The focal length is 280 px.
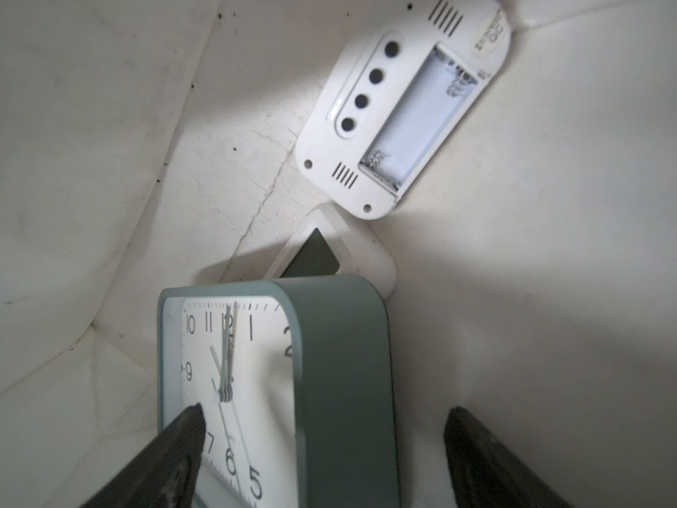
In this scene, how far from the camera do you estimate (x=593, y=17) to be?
3.19 inches

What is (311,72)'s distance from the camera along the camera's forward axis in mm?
117

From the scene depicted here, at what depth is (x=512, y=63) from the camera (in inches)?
3.57

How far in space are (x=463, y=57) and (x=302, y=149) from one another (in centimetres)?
5.6

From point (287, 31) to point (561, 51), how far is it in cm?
9.5

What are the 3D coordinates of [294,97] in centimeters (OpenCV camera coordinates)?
(-1.9, -6.3, 12.2)

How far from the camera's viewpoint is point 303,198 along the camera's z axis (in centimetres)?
13.1

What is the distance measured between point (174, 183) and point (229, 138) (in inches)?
1.78

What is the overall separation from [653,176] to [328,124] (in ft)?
0.29

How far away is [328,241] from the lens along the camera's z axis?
108mm

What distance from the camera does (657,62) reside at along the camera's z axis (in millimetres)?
75

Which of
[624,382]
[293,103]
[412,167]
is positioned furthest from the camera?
[293,103]

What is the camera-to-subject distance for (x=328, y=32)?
0.363ft

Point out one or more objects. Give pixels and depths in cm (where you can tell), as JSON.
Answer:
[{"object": "small white clock", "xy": [334, 255], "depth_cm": 10.7}, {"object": "alarm clock", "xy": [338, 374]}]

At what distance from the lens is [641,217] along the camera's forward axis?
0.07 m

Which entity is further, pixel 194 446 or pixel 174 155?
pixel 174 155

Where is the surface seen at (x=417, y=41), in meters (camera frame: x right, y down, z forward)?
(0.023, -0.059, 0.087)

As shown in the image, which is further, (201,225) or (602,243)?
(201,225)
